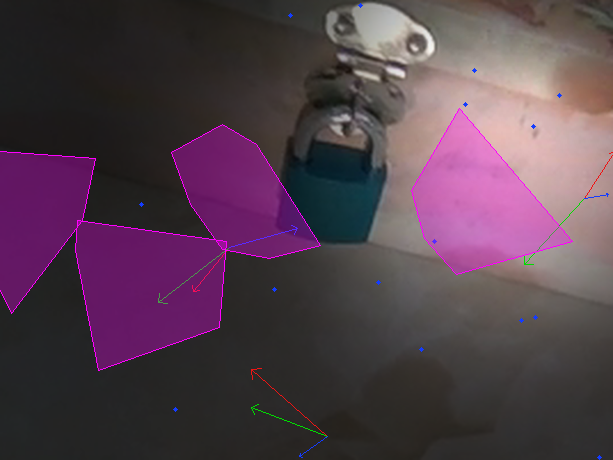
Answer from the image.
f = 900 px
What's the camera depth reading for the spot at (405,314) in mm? 243 mm
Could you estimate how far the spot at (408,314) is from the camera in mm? 243 mm
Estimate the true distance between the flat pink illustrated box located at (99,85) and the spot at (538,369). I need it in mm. 136 mm
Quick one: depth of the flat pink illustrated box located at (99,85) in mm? 223 mm
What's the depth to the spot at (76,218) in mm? 238 mm
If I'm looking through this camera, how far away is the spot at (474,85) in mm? 203 mm
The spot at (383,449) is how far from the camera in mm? 218 mm
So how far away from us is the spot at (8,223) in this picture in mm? 233 mm
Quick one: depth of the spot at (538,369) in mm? 242 mm
